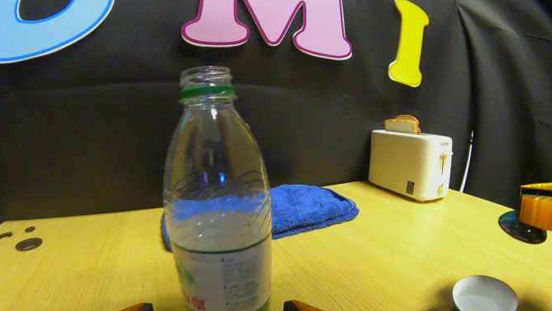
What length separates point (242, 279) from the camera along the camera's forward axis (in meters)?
0.122

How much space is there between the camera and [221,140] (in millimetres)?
119

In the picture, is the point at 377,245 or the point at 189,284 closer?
the point at 189,284

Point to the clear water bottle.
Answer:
[218, 232]

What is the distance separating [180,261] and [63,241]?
328mm

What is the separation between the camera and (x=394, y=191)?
587 mm

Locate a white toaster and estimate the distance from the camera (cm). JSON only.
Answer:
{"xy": [410, 162], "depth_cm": 54.2}

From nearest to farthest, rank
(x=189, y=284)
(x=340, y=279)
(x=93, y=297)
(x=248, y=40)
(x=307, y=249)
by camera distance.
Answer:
1. (x=189, y=284)
2. (x=93, y=297)
3. (x=340, y=279)
4. (x=307, y=249)
5. (x=248, y=40)

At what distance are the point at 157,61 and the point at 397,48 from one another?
0.572 metres

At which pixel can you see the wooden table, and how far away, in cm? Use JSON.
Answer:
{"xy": [62, 281], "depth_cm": 19.3}

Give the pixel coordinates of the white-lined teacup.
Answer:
[481, 306]

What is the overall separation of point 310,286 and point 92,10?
1.695 ft

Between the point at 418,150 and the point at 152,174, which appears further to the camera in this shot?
the point at 418,150

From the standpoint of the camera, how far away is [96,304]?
0.569 feet

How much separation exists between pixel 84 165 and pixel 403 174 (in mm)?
650

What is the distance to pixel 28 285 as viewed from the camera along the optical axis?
0.541ft

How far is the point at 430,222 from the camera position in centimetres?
41.5

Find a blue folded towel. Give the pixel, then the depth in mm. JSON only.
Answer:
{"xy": [305, 208], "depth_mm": 423}

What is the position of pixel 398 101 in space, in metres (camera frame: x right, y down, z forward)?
(0.327, -0.167, 0.628)

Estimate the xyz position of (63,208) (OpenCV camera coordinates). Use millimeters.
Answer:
(-382, 99, 352)

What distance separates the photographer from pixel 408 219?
433mm

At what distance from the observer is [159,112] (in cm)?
38.3
